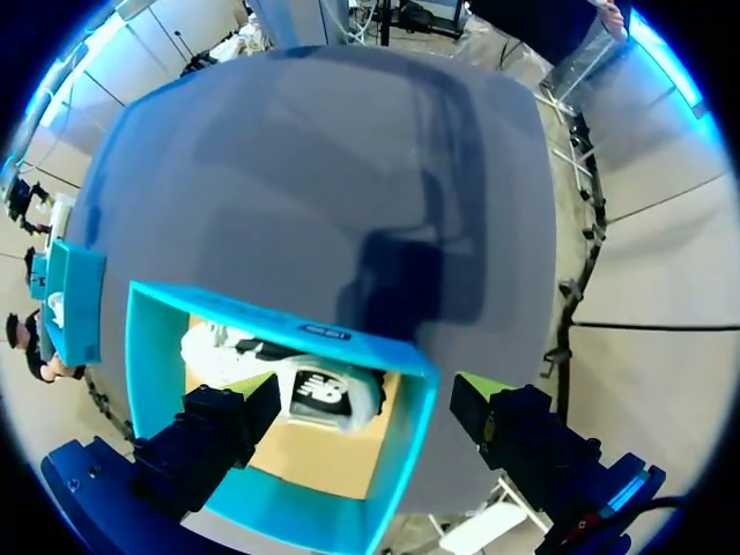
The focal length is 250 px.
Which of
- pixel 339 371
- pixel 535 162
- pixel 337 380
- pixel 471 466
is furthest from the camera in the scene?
pixel 535 162

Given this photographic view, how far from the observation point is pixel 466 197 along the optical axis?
344 millimetres

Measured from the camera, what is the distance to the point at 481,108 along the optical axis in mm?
362

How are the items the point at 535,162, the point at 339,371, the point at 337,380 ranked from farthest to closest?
the point at 535,162 → the point at 337,380 → the point at 339,371

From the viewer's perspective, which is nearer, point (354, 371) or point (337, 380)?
point (354, 371)

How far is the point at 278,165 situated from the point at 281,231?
12.2 cm

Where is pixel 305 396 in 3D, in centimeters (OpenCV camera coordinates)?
(-7.6, 13.9, 27.1)

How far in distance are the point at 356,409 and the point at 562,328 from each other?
1405 millimetres

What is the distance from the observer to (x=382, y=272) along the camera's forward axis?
0.336 meters

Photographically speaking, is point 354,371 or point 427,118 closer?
point 354,371

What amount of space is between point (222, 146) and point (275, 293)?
32.7 centimetres

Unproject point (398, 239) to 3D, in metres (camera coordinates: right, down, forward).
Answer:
(0.043, -0.061, 0.340)

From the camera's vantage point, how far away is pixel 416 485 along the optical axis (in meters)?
0.304

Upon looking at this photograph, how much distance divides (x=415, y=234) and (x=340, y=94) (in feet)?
1.057

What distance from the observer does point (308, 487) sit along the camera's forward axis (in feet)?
0.978

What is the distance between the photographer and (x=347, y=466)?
0.303 meters

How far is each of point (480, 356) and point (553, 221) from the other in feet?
0.912

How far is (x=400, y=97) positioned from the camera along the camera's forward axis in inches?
14.40

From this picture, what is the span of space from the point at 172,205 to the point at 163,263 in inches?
4.69

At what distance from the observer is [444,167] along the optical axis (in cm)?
35.0

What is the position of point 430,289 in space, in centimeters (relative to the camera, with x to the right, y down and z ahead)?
(8.7, 0.9, 33.3)

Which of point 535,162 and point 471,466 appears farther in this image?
point 535,162

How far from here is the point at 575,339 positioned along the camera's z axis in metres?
0.902
